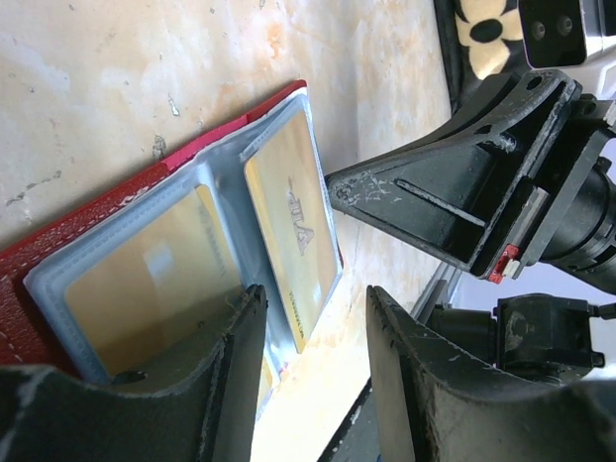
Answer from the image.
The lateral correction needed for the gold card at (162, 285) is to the left.
